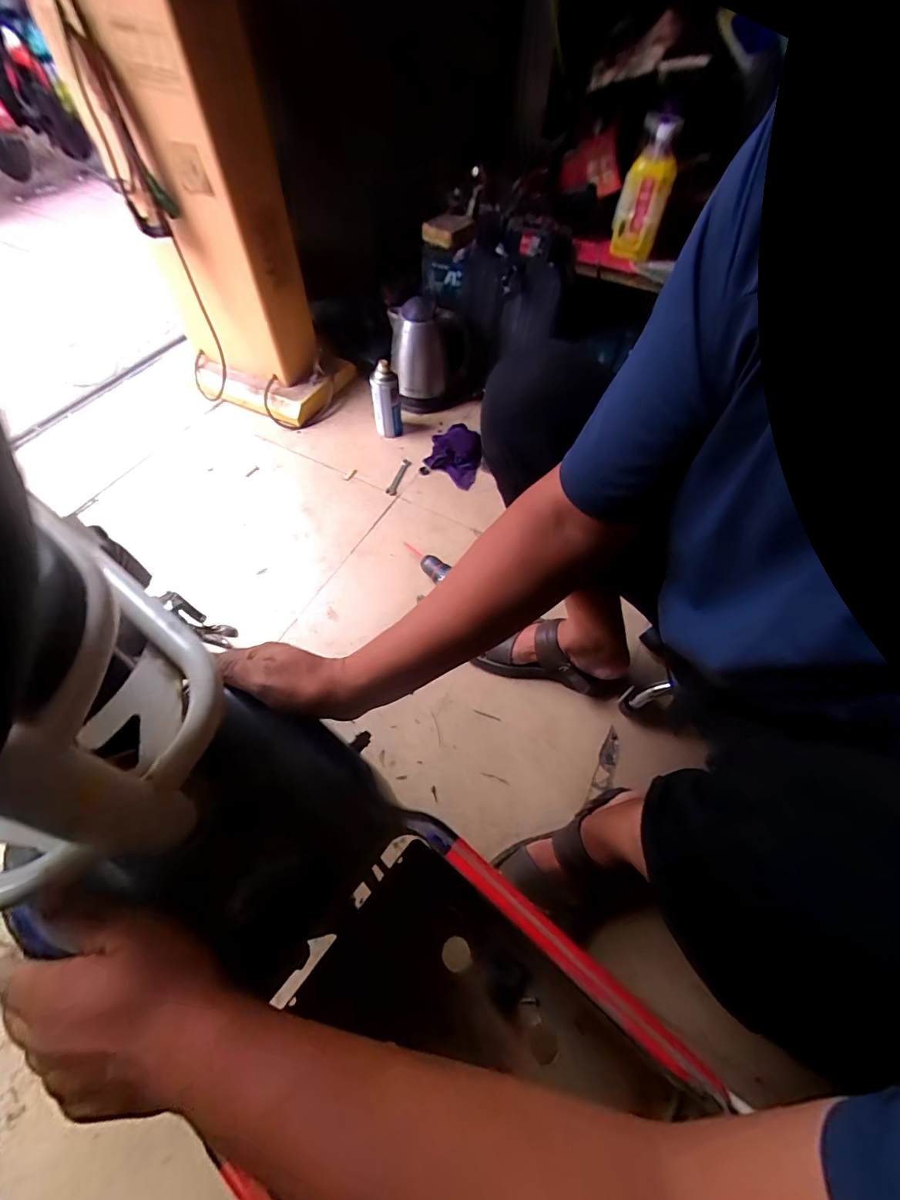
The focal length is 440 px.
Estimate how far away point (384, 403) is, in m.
0.994
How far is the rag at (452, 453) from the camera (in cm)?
103.4
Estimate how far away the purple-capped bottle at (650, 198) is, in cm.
96.0
